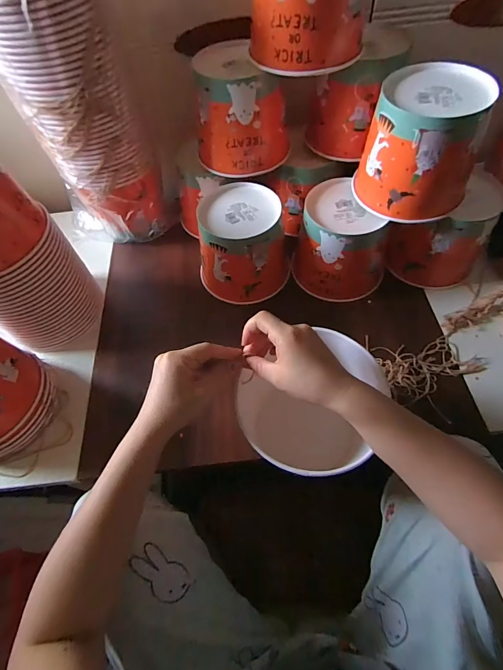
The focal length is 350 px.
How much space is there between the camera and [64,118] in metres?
0.50

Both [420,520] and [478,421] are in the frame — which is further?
[478,421]

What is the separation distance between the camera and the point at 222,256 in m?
0.55

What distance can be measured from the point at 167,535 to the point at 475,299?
589 mm

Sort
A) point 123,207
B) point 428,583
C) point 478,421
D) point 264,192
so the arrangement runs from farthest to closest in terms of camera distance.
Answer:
point 123,207 → point 264,192 → point 478,421 → point 428,583

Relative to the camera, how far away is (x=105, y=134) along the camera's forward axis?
52.9 cm

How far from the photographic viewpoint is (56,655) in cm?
28.6

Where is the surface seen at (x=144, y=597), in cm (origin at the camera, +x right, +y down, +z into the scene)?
(-11.2, 27.4, 36.5)

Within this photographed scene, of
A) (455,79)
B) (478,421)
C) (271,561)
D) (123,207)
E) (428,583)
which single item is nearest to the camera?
(428,583)

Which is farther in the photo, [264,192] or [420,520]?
[264,192]

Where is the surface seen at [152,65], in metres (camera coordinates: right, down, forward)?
(-0.271, -0.739, 0.959)

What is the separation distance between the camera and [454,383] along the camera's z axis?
0.52 metres

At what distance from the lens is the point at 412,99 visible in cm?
43.5

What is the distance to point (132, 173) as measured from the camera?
0.59 metres

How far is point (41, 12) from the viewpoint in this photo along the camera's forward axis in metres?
0.40

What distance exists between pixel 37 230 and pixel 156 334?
25.3 centimetres

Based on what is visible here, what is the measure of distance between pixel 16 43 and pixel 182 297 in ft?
1.31

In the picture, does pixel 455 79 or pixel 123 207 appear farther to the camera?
pixel 123 207

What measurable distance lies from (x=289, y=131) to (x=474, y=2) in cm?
33.8

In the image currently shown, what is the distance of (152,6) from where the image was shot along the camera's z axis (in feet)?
2.84

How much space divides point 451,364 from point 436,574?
28.6 cm

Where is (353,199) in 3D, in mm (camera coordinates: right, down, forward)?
(160, -213, 550)

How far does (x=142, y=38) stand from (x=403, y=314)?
37.87 inches
